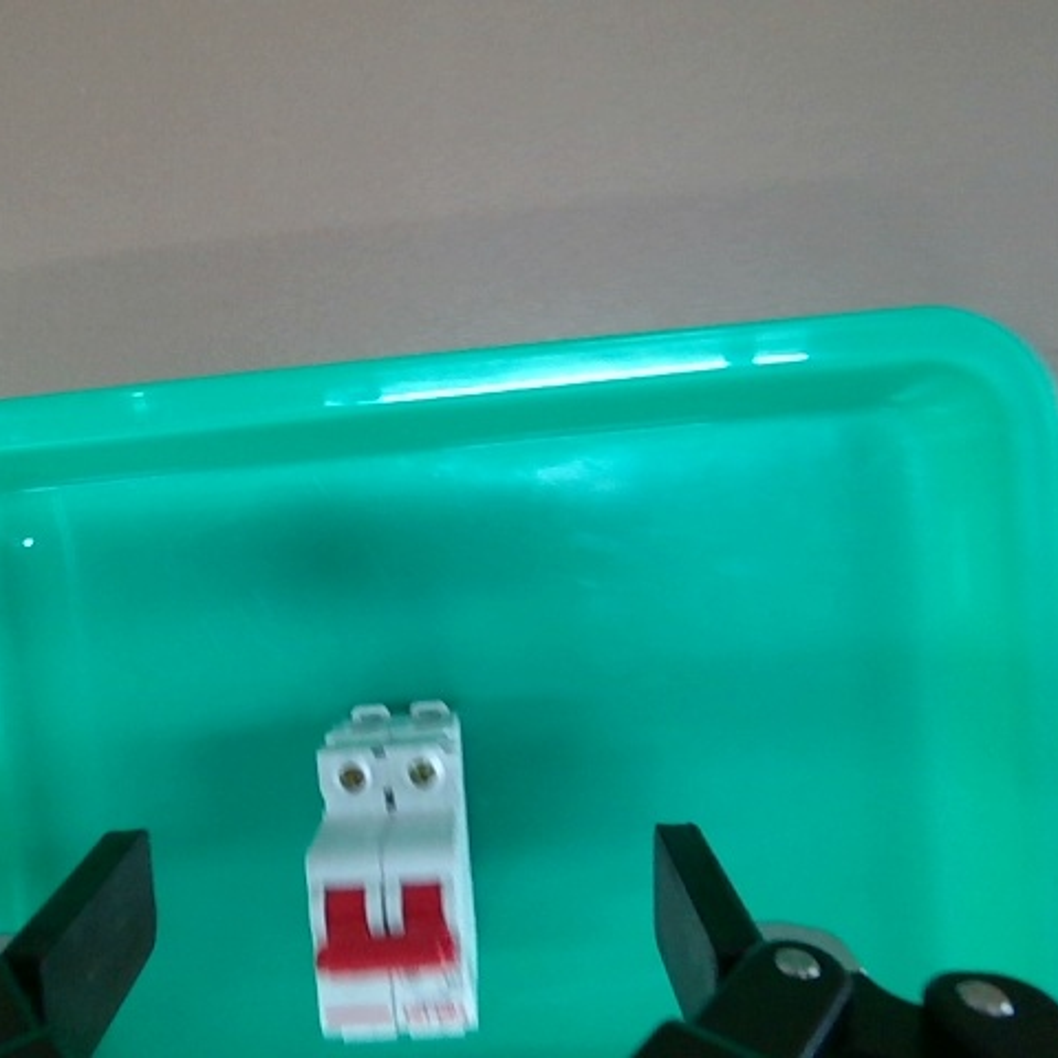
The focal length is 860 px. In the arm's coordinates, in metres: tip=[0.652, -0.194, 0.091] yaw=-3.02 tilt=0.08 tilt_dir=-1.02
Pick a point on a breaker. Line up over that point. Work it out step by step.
Breaker: pixel (389, 858)
Going straight down, the gripper lands at: (422, 752)
Gap right in the picture: about -0.008 m
Gap up in the picture: about -0.020 m
Picture right, in the arm's axes = (cos(yaw), sin(yaw)) = (cos(-3.02), sin(-3.02)) = (-0.993, -0.121)
Picture up, in the arm's axes = (-sin(yaw), cos(yaw)) = (0.121, -0.993)
Move = gap right * picture right + gap up * picture up = -0.008 * (-0.993, -0.121) + (-0.020) * (0.121, -0.993) = (0.006, 0.021) m
New position = tip + move = (0.652, -0.194) + (0.006, 0.021) = (0.658, -0.173) m
Distance to move = sqrt(0.006^2 + 0.021^2) = 0.022 m
Lined up already (within 0.02 m)? 0.022 >= 0.02, so no
